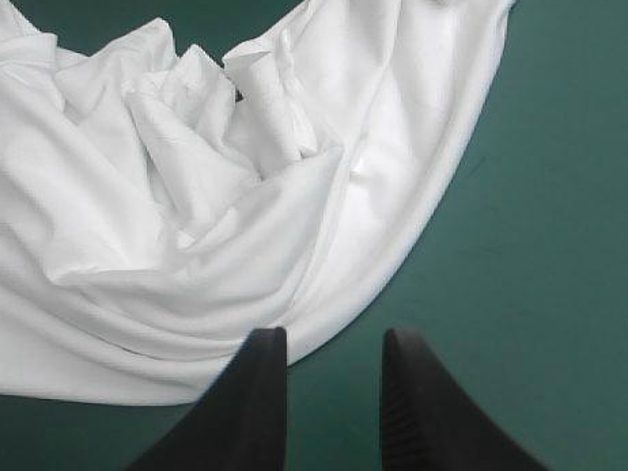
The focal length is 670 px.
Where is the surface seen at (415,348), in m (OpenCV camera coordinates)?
(0.017, 0.018, 0.111)

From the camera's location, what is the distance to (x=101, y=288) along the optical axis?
342mm

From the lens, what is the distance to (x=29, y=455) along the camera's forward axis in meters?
0.325

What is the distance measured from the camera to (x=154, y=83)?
36.7 centimetres

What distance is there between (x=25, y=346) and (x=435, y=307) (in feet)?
0.664

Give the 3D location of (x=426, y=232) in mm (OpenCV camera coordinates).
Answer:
(58, -1, 345)

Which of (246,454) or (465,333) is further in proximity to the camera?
(465,333)

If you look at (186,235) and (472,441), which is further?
(186,235)

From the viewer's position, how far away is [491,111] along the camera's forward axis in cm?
35.9

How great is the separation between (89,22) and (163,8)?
0.139ft

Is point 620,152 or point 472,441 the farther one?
point 620,152

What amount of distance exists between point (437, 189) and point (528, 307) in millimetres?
74

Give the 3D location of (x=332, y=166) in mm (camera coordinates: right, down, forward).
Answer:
(10, -37, 352)

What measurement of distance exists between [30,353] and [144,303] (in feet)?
0.192

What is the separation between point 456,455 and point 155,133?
1.009 feet

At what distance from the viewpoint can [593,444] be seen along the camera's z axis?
0.320 m

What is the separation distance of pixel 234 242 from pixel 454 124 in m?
0.132

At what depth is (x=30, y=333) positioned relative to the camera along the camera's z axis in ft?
1.108

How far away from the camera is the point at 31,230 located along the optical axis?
0.349 meters

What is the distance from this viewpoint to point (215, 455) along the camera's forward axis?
3.15 inches

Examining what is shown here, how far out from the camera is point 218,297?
1.111 ft
